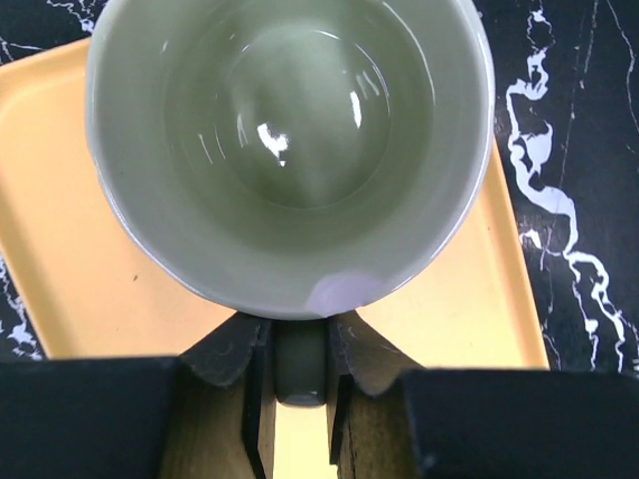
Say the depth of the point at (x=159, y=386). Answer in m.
About 0.036 m.
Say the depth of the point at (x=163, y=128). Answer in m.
About 0.110 m.
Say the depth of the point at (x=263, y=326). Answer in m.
About 0.101 m.
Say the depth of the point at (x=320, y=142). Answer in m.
About 0.164 m.
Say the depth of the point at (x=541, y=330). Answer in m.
About 0.226 m.
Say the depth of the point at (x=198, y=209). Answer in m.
About 0.114 m.
